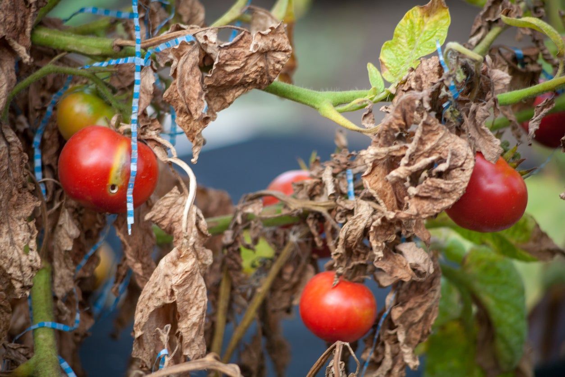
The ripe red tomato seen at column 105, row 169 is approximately 0.063 meters in width.
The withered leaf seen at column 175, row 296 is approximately 0.038 meters in width.
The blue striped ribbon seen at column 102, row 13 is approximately 0.005 meters in width.
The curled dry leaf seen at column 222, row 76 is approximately 0.055 meters in width.
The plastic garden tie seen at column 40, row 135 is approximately 0.005 meters in width.
